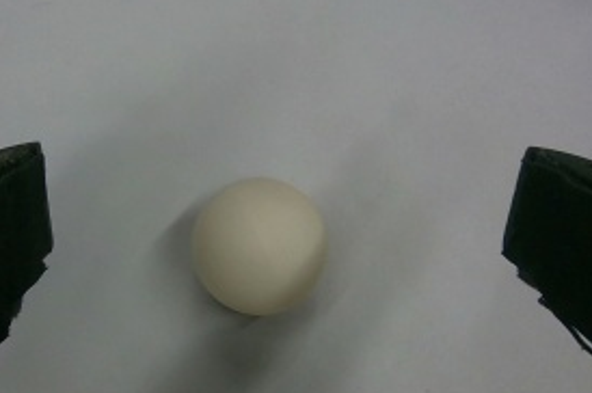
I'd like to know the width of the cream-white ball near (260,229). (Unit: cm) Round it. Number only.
4

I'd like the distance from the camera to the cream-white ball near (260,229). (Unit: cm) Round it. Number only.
13

